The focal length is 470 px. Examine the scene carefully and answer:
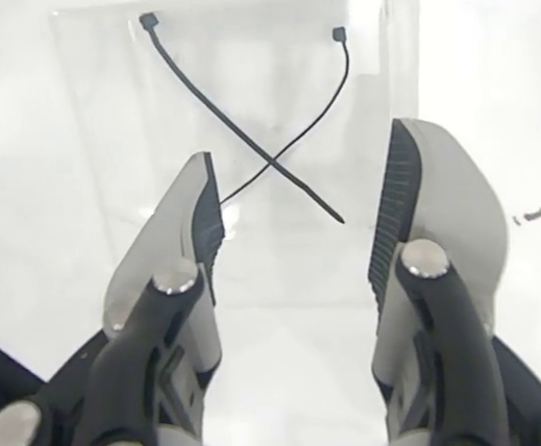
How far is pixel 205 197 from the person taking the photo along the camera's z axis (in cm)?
11.1

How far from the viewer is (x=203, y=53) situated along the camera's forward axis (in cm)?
15.1

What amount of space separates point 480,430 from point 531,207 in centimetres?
12.0

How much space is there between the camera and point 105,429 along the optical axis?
72 millimetres

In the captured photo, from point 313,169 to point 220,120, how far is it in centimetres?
3.7

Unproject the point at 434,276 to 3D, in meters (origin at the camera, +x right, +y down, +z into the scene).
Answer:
(0.029, 0.009, 0.083)

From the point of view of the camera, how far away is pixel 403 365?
87 mm

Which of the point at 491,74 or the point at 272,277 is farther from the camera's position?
the point at 272,277

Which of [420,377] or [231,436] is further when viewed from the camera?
[231,436]

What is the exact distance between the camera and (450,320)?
7.8 centimetres

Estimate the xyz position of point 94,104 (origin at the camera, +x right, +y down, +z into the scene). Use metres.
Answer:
(-0.062, -0.043, 0.164)

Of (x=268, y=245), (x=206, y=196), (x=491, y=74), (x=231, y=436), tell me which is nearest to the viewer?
(x=206, y=196)

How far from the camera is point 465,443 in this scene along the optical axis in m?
0.066

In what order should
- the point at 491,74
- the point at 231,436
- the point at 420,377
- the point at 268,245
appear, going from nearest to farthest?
the point at 420,377 → the point at 491,74 → the point at 268,245 → the point at 231,436

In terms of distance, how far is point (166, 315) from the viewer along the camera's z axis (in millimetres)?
87

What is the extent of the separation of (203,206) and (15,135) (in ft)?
0.345

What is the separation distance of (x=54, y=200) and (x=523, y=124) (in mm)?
174

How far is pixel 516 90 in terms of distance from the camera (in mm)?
144

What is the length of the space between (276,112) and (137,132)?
5.1cm

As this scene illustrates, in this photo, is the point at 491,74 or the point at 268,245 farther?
the point at 268,245

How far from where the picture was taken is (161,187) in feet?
0.577

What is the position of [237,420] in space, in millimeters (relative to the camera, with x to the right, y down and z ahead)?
(-14, 86, 228)

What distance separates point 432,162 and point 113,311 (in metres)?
0.070
